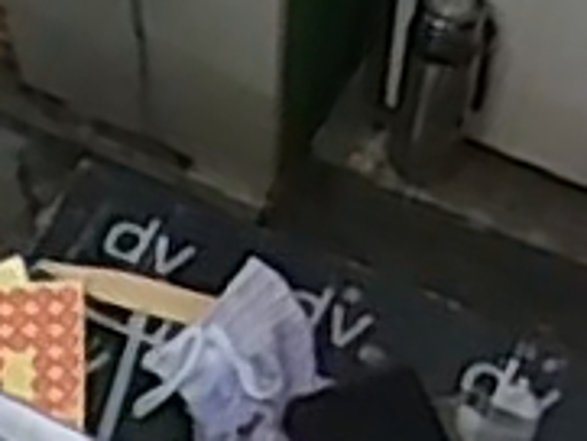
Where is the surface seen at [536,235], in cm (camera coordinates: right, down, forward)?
(23.3, 1.4, 179.4)

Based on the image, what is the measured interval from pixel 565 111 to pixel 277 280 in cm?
77.4

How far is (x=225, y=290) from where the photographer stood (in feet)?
3.349

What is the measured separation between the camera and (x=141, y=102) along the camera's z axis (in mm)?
1837

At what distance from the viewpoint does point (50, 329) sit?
1.020 m

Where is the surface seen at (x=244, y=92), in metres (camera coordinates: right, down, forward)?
(-0.046, -0.122, 1.760)

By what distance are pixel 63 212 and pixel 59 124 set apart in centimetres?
85.6

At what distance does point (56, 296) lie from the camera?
3.372 ft

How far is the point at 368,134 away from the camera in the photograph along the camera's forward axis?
5.913 feet

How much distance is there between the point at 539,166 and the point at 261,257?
2.612 feet

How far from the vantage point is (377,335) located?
3.364ft

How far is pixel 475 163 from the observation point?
1.783 meters

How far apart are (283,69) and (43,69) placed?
332 millimetres

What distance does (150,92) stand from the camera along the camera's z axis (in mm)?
1816

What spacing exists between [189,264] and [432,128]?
743 millimetres

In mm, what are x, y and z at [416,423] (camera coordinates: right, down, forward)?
(65, 108, 985)

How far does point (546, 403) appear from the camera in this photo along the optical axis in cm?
100.0

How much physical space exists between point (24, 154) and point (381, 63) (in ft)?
1.292
